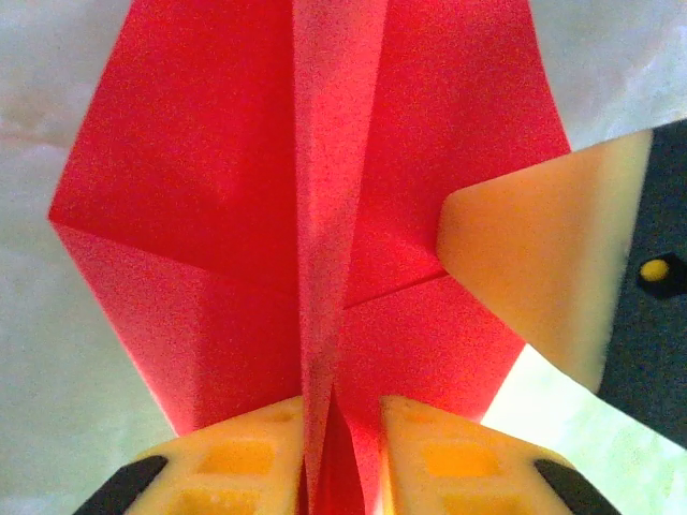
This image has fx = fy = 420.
Measured point to point, pixel (31, 481) and the paper plane at pixel (204, 182) are 6.1 cm apart.
The distance separating pixel (421, 304) and pixel (52, 429) is roughly 7.9 cm.
The distance between the camera and the paper plane at pixel (204, 182) comes out to 7.9 cm.
From pixel (41, 440) to pixel (336, 256) it is 6.4 cm.
